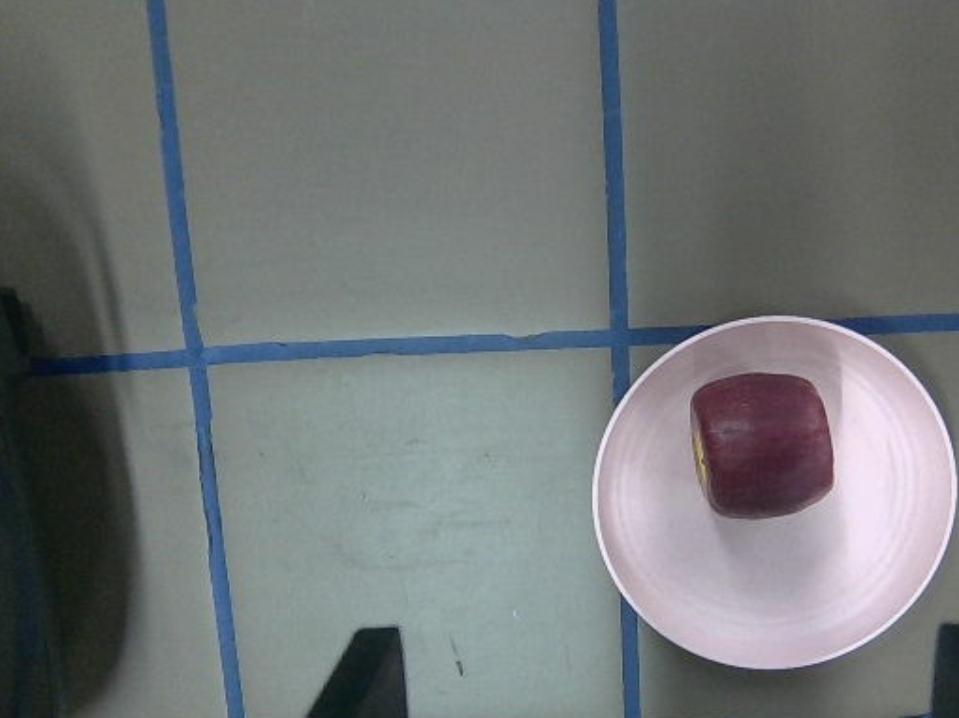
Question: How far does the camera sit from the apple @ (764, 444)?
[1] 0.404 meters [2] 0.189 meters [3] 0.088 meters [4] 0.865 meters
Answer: [1] 0.404 meters

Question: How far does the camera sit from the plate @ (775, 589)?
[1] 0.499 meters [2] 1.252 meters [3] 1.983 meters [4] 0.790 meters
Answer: [1] 0.499 meters

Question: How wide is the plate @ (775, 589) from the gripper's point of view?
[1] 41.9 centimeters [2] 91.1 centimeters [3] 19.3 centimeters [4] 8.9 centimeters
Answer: [3] 19.3 centimeters

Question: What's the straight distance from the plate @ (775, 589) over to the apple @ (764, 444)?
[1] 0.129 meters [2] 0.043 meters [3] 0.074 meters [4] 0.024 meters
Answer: [1] 0.129 meters

